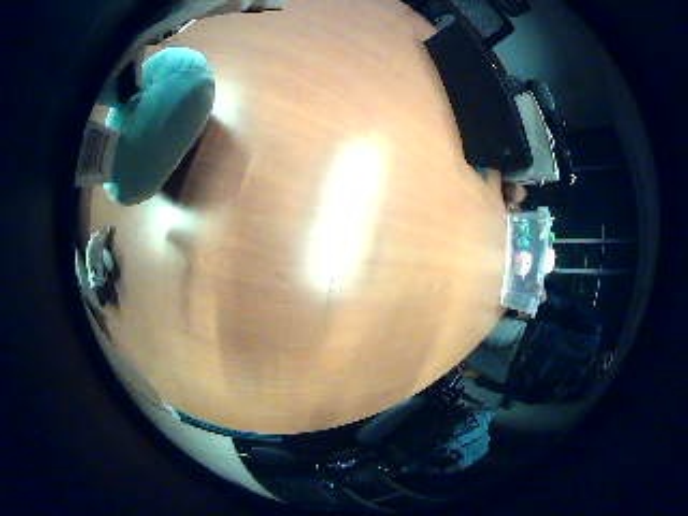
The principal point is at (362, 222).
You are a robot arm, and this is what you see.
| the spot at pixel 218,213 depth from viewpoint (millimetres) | 105 |
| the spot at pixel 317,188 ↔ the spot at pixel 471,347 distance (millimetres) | 671 |
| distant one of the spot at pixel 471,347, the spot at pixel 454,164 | spot at pixel 471,347 |
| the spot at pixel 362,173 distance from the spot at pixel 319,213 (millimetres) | 68 |
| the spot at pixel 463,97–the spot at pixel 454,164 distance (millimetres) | 171 |
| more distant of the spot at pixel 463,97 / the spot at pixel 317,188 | spot at pixel 463,97 |
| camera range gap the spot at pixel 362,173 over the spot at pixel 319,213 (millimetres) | 25 |
